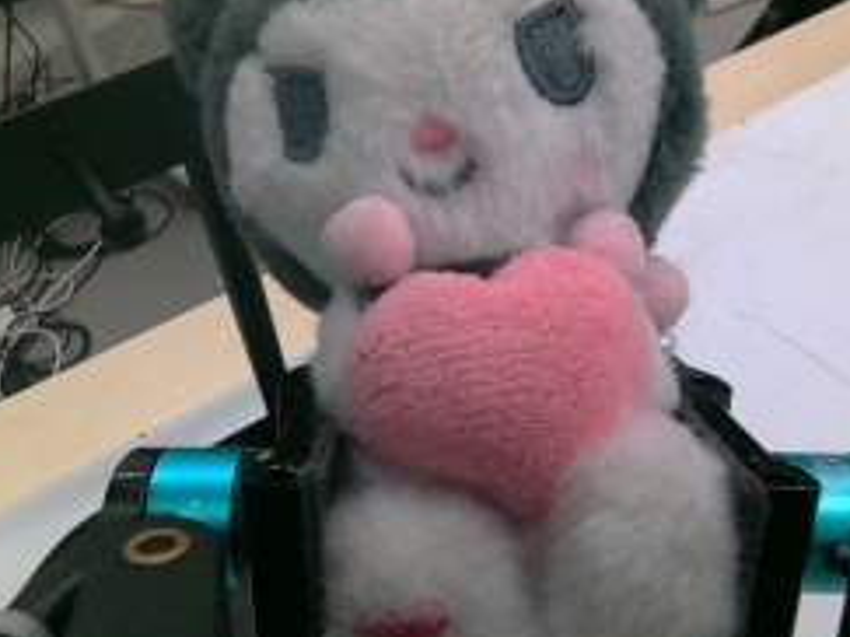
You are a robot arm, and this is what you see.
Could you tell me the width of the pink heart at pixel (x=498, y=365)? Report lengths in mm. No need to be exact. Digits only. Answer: 27
